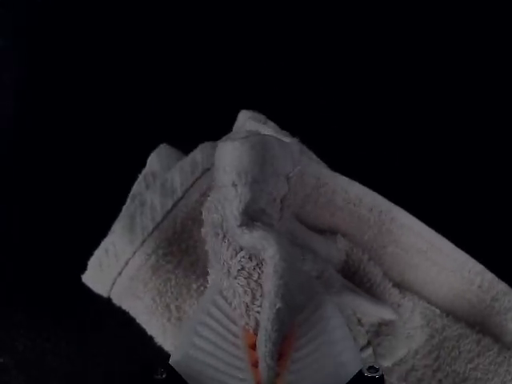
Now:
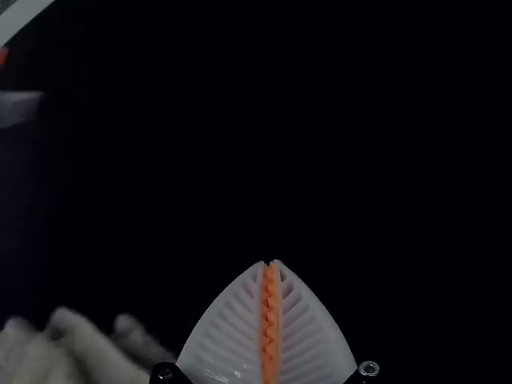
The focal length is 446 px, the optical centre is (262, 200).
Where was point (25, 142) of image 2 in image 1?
out of view
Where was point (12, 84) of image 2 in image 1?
out of view
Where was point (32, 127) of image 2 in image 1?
out of view
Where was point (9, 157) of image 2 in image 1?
out of view
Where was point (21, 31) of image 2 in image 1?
out of view
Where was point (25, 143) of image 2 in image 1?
out of view
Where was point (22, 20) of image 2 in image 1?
out of view
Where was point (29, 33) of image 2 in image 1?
out of view
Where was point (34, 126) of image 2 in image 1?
out of view
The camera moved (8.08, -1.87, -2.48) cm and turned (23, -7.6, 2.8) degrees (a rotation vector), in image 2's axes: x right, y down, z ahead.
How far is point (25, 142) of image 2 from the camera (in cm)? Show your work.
In image 1: out of view, so can't triangulate
Depth ≈ 33.1 cm
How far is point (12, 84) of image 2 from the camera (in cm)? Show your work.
In image 1: out of view, so can't triangulate
Depth ≈ 38.7 cm
